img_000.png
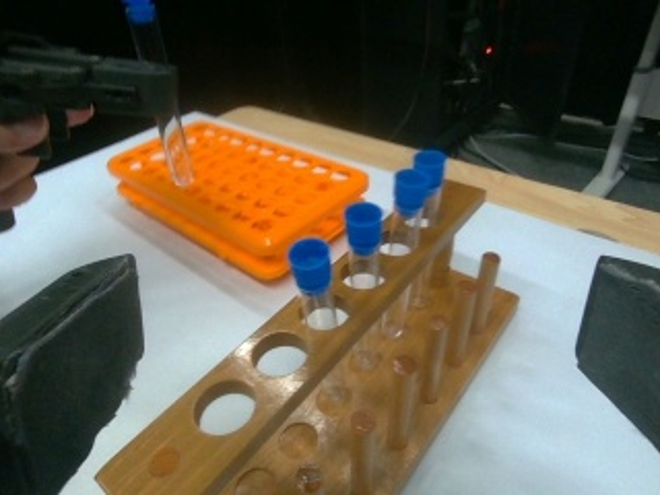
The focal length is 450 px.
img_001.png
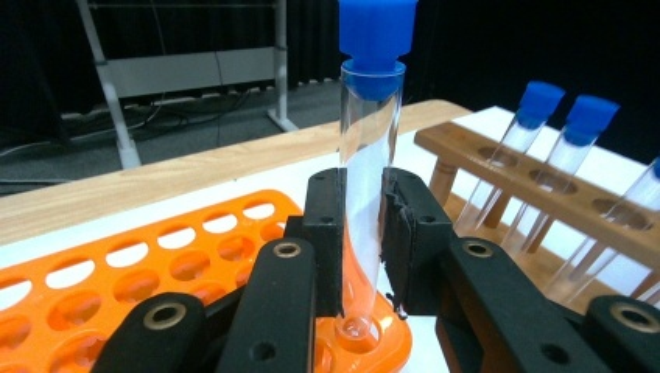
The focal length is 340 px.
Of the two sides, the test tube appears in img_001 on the right.
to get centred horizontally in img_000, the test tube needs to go right.
